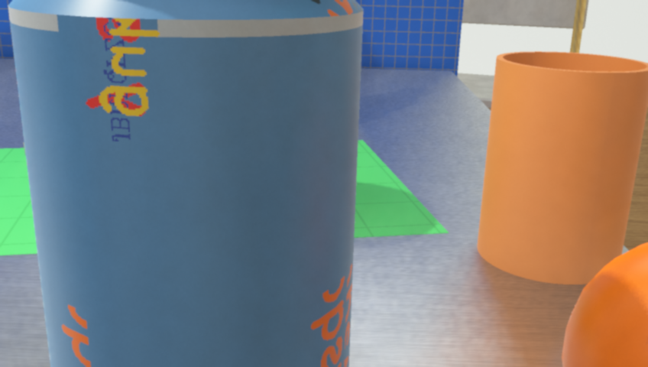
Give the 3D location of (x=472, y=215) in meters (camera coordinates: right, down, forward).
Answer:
(0.088, 0.019, 0.403)

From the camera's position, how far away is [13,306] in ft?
0.94

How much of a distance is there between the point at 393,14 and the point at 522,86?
0.67 m

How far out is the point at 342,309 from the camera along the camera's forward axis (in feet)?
0.56

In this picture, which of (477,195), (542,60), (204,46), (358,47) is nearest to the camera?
(204,46)

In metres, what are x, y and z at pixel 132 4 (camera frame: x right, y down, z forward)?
(-0.035, -0.033, 0.126)

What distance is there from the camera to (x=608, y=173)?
0.997 ft

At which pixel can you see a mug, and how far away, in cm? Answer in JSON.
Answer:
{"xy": [561, 163], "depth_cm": 30.3}

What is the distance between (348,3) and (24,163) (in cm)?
39.8

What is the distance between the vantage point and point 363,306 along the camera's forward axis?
29.4 cm

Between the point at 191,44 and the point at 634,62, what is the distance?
0.27 meters

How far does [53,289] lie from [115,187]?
3.7 centimetres

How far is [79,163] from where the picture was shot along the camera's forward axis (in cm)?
13.7

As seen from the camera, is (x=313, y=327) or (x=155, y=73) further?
(x=313, y=327)

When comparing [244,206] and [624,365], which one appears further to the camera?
[624,365]

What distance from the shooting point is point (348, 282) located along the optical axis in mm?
173

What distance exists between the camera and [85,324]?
149 millimetres

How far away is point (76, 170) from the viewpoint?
0.451 feet
